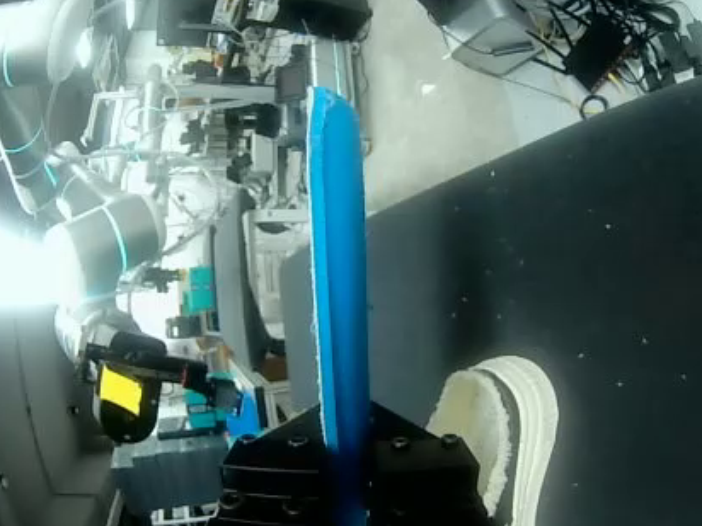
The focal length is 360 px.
Query: What depth would a depth sensor at the camera report for the shoe seen at <505, 426>?
Result: 18.0 centimetres.
Query: what depth is the blue underside seen at <338, 349> at
Result: 8.7 centimetres.
Query: Going by depth from the camera, is pixel <580, 171> the nearer one relative to pixel <503, 120>? Reply YES or NO.
Result: YES.
Query: I wonder if pixel <500, 240> is further away from the camera than pixel <309, 462>. Reply YES or NO.
Result: YES.
Query: what depth is pixel <547, 237> at
Result: 20.5 centimetres.
Query: Compute the depth of pixel <99, 489> in camera coordinates.
Result: 309.9 centimetres.
